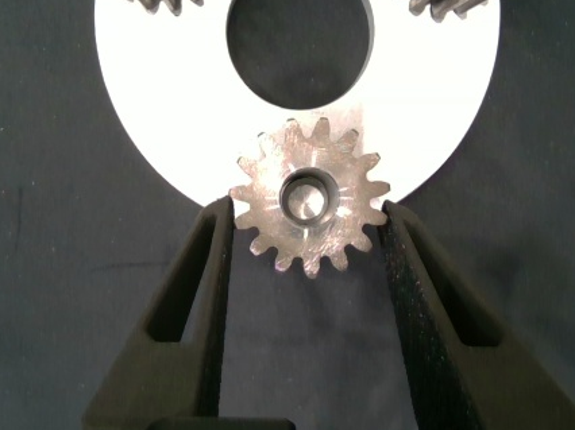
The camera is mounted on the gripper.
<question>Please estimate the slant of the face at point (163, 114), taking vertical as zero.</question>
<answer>89°</answer>
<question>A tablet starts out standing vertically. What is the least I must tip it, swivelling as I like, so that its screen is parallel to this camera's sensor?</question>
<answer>78°</answer>
